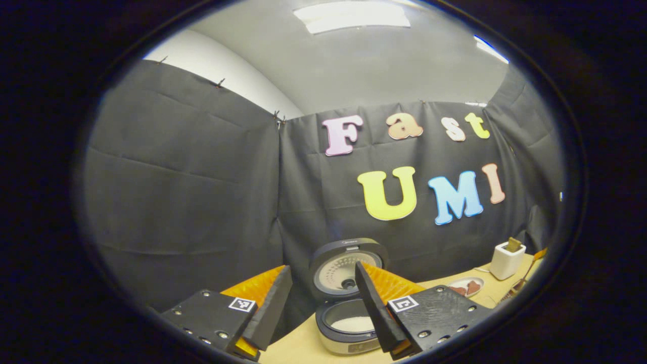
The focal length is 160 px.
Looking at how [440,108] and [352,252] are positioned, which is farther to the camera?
[440,108]

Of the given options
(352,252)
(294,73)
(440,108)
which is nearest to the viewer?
(352,252)

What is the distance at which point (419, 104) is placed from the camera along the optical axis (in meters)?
0.996

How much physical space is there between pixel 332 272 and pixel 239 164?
30.94 inches

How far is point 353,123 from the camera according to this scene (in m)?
1.098

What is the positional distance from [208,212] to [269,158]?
62.3 cm

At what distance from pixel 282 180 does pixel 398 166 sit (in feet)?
2.510

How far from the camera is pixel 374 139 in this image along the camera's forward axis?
1005 millimetres

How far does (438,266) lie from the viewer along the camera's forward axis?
627mm

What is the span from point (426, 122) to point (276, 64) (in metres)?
2.457

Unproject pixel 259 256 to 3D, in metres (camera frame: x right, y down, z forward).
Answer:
(-0.349, 0.458, 0.754)

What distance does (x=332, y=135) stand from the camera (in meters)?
1.113

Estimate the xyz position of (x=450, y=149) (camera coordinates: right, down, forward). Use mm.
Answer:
(841, -250, 806)

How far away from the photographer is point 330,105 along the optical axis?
9.033ft

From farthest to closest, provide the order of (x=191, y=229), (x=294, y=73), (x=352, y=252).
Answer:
1. (x=294, y=73)
2. (x=191, y=229)
3. (x=352, y=252)

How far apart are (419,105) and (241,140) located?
53.08 inches

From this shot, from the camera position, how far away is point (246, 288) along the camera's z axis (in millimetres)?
93

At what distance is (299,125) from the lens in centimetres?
123.8

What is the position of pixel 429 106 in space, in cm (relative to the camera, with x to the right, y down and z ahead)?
(86.4, -70.0, 95.7)

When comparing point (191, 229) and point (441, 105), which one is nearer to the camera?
point (191, 229)

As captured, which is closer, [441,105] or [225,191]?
[225,191]

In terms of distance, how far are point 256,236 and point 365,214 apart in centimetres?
62.5

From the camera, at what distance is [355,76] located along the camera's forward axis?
1.956 metres
